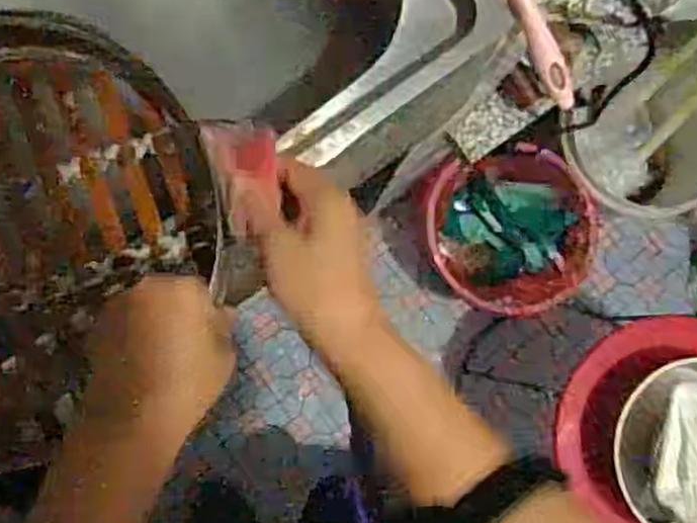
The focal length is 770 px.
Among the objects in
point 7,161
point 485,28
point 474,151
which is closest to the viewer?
point 7,161

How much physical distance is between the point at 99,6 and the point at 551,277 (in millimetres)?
784

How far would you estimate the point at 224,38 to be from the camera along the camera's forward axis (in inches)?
31.47

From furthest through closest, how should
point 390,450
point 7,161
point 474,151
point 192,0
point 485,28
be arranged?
point 474,151 → point 192,0 → point 485,28 → point 7,161 → point 390,450

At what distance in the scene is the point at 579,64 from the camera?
869mm

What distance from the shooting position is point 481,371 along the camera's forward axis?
1.40 meters

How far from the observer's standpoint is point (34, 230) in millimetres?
549

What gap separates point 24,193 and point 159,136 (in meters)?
0.10

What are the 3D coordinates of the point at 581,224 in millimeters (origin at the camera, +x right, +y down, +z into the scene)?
(353, -58, 1180)

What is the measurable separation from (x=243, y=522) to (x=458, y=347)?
3.227 ft

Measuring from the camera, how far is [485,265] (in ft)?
4.13

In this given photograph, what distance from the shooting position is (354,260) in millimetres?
456

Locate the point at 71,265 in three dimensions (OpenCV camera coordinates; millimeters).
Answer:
(-199, 3, 551)

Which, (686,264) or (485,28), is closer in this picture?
(485,28)

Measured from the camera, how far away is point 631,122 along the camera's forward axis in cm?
121.8

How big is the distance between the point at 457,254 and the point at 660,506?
1.685 ft

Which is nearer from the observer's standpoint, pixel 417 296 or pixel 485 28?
pixel 485 28

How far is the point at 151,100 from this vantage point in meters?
0.55

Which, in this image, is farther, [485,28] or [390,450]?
[485,28]

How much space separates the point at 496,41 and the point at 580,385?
544mm

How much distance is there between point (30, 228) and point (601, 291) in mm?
1111

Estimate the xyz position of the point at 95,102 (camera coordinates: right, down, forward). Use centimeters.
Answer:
(-18.2, -11.4, 54.6)

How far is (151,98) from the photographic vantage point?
1.811 ft
